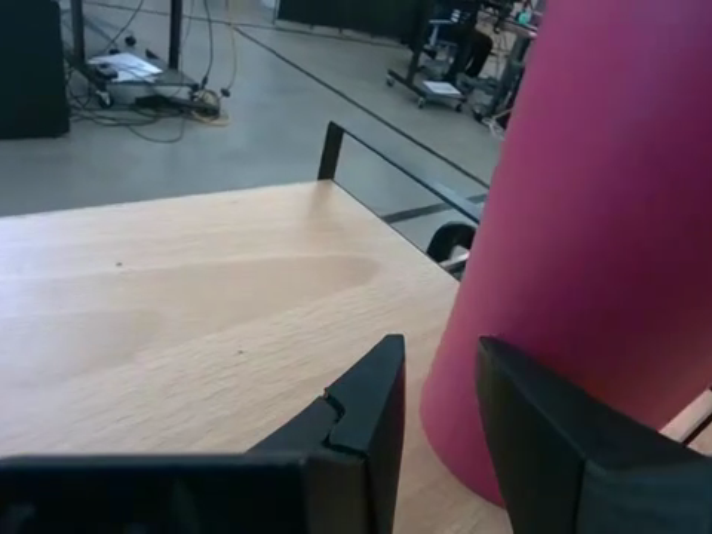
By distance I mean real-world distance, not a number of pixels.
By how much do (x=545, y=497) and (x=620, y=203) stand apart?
0.173ft

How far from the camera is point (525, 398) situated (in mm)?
73

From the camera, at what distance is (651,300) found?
0.290 ft

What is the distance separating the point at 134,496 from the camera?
0.120 ft

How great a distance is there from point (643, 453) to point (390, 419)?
36 mm

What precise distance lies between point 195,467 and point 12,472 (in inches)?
0.52

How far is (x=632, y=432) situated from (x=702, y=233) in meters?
0.043

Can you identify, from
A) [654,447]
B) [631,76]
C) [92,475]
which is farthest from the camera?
[631,76]

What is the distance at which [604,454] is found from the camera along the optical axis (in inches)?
2.16

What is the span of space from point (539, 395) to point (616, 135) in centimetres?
4.8

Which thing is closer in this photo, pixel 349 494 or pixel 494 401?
pixel 349 494

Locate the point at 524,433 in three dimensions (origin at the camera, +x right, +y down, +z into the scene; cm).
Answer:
(2.7, 2.7, 7.5)

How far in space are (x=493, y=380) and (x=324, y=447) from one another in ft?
0.138

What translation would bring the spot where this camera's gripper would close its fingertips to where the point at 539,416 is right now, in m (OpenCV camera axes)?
(0.007, 0.002, -0.040)

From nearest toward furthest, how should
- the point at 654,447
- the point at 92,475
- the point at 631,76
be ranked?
the point at 92,475 < the point at 654,447 < the point at 631,76

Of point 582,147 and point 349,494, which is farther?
point 582,147

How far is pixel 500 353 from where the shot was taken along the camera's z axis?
3.58 inches

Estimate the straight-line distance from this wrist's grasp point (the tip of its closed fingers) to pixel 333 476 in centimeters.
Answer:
7.1

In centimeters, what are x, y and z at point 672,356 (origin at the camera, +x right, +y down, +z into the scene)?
(6.7, 1.9, 9.6)

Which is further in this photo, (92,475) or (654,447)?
(654,447)

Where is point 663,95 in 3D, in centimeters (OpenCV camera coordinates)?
(5.1, -2.8, 7.5)

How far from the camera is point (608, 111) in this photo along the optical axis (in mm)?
82

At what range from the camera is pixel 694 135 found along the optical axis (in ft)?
0.246

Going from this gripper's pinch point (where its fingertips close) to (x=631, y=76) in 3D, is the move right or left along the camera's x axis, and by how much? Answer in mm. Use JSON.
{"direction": "right", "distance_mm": 27}

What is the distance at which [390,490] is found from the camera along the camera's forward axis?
8.0cm

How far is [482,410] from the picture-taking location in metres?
0.097
